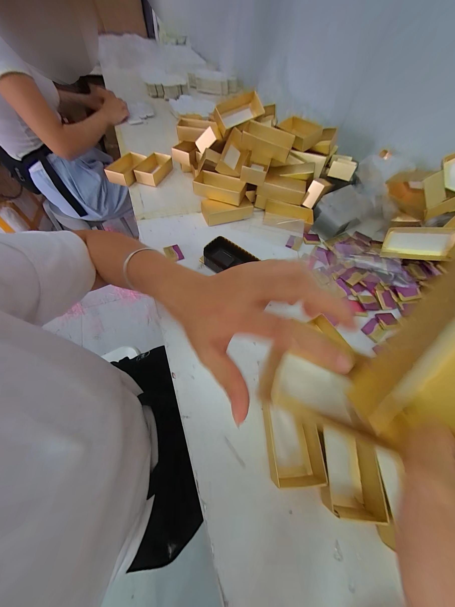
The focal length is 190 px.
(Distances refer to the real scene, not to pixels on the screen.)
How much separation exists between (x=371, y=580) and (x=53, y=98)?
4.300 ft

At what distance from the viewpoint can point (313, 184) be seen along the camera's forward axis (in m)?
0.45

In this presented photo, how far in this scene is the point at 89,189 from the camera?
0.77 metres

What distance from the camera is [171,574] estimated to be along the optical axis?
0.65m

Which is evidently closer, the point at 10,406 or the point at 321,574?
the point at 10,406

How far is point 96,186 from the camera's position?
30.55 inches

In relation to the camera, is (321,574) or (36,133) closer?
(321,574)

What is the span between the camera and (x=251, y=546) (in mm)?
207

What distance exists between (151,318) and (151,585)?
0.98 m

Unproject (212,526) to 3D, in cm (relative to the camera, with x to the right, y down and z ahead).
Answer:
(-1.7, 24.2, 21.1)

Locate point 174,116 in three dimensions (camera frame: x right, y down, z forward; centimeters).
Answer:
(-21.9, -76.7, 79.7)

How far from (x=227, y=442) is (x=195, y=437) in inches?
1.71

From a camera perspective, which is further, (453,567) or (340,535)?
(340,535)

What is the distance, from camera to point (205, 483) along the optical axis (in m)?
0.23

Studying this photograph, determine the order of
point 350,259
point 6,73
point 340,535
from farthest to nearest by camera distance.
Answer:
point 6,73, point 350,259, point 340,535

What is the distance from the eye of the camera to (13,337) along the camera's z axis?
0.593ft

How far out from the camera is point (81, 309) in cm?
110.4

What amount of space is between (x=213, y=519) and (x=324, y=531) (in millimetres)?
124

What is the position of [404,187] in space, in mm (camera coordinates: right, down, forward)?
(406, -265, 445)

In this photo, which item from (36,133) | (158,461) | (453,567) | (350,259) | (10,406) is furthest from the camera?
(36,133)

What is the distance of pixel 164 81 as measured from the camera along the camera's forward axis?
3.303 ft

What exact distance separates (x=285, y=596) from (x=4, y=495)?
0.27m

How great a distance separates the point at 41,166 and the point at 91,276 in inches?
31.88
